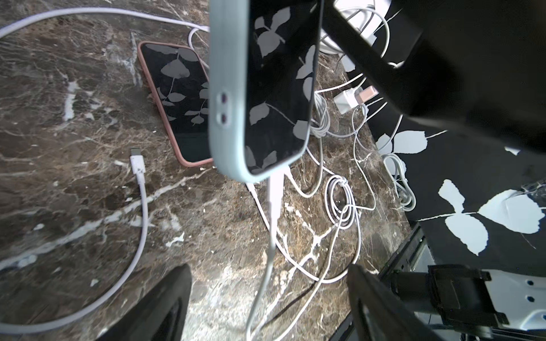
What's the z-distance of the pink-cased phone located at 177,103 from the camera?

approximately 8.9 in

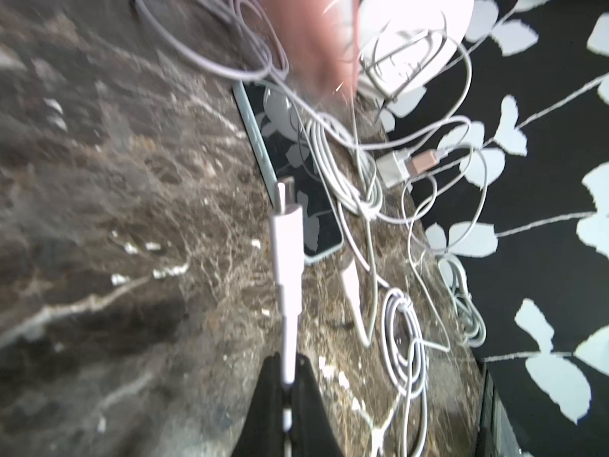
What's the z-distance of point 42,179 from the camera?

approximately 3.4 in

